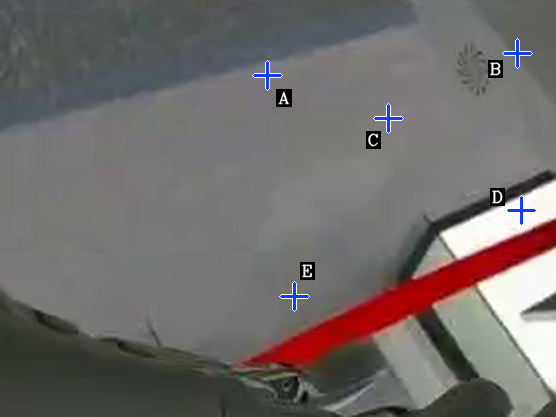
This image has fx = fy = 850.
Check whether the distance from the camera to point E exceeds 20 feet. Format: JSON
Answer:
{"value": false}
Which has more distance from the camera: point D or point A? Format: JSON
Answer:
{"value": "point D"}
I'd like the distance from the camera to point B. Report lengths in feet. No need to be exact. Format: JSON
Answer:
{"value_ft": 4}
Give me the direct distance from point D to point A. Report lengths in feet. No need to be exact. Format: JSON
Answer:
{"value_ft": 6}
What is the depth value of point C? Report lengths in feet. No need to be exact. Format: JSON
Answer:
{"value_ft": 8}
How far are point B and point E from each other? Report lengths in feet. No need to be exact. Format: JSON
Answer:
{"value_ft": 7}
